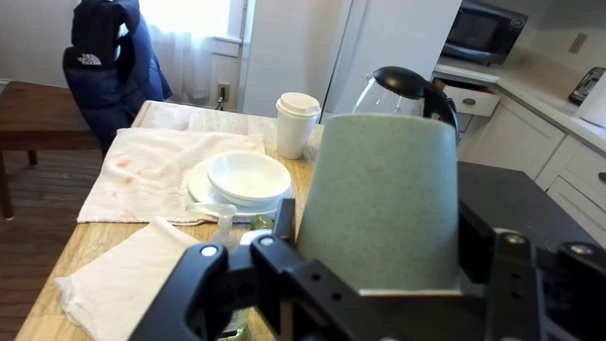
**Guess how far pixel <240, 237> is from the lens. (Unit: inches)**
Approximately 19.8 in

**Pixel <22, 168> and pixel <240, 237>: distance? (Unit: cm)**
Approximately 161.2 cm

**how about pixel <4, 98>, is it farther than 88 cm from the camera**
Yes

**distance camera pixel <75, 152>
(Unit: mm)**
Approximately 1755 mm

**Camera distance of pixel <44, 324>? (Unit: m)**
Approximately 0.347 m

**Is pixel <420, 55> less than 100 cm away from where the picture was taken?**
No

